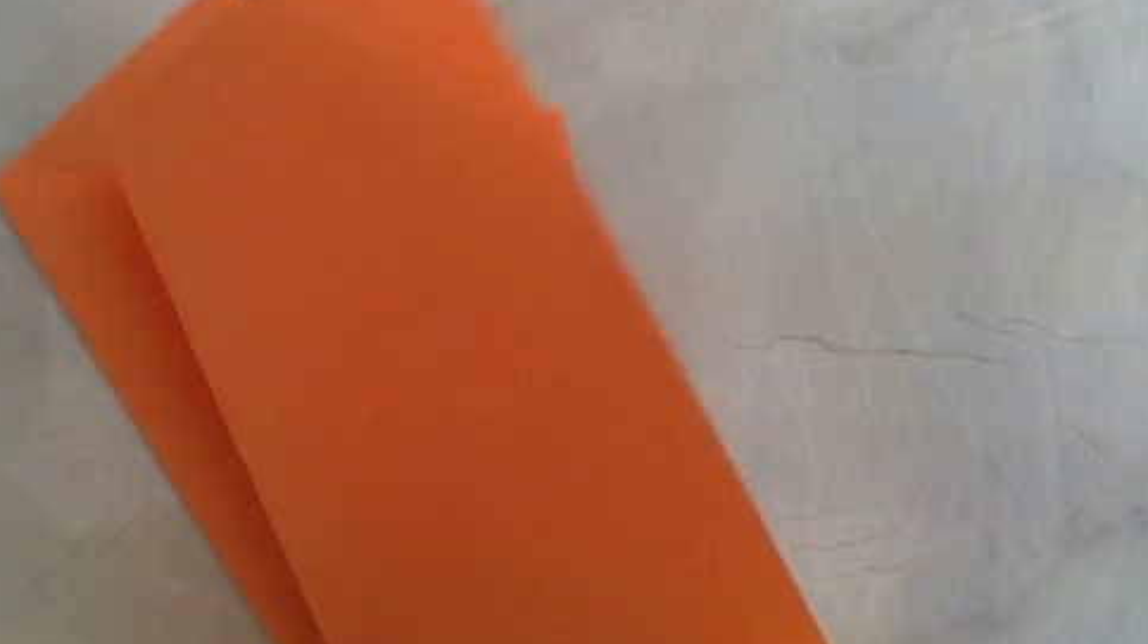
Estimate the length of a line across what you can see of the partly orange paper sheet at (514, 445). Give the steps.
Real size: about 5.0 cm
Edge pixels: (255, 605), (668, 351)
Apparent size = sqrt((668 - 255)^2 + (605 - 351)^2) = 485 px
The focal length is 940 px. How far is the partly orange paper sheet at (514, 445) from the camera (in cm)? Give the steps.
Depth = focal length * real size / apparent size = 940 * 5.0 / 485 = 9.7 cm
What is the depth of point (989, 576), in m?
0.173
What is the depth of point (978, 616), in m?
0.173
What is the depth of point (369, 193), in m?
0.089
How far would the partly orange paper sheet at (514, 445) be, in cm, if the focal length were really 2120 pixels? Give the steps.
Depth = focal length * real size / apparent size = 2120 * 5.0 / 485 = 21.9 cm
